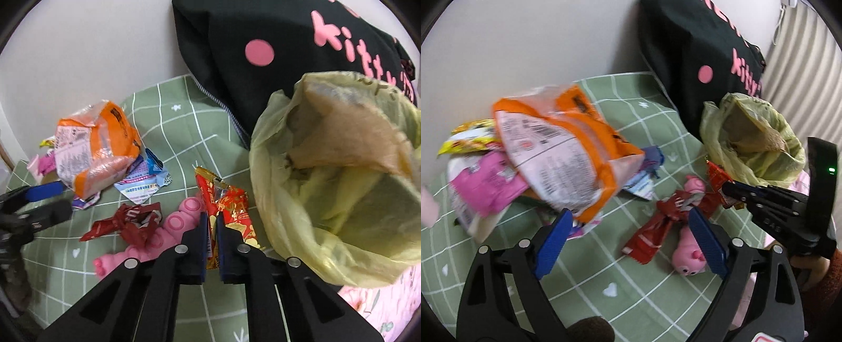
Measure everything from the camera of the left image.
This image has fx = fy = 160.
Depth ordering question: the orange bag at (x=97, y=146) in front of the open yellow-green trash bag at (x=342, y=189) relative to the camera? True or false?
false
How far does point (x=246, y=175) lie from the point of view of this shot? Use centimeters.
17.5
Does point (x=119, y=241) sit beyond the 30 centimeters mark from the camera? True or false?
false
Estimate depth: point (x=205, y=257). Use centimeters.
7.6
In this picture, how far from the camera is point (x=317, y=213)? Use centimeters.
9.0
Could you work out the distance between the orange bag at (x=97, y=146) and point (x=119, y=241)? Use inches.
5.0
